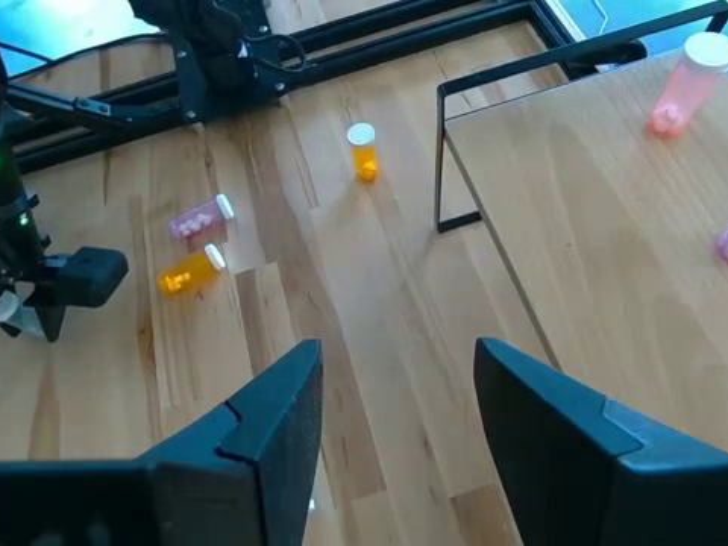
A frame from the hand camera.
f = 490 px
Query: A card covers exactly one half of the image, left or right. Which half must it be if the pink bottle located at x=709, y=55 is showing?
Result: left
Query: If this image were rotated 180 degrees, which side of the pink bottle located at x=709, y=55 would the gripper be on, right or left?
Result: right
